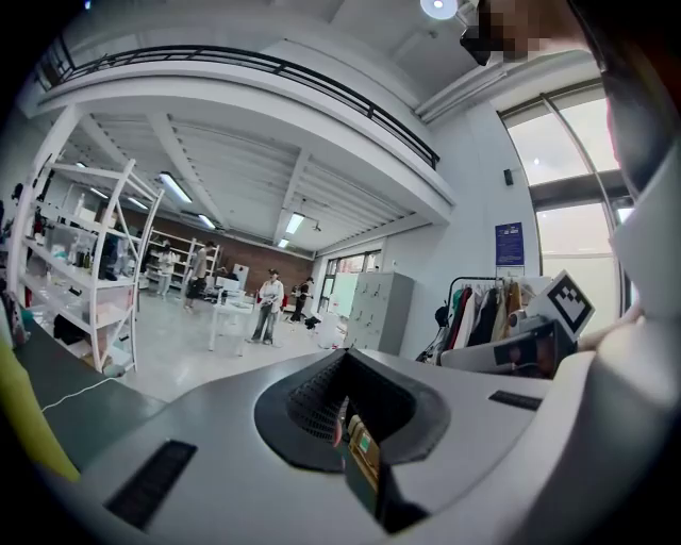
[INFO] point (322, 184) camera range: 2.26 meters.
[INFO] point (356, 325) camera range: 2.46 meters.
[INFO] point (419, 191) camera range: 1.66 meters.
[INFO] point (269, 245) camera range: 5.32 meters.
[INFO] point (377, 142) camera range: 1.34 meters.
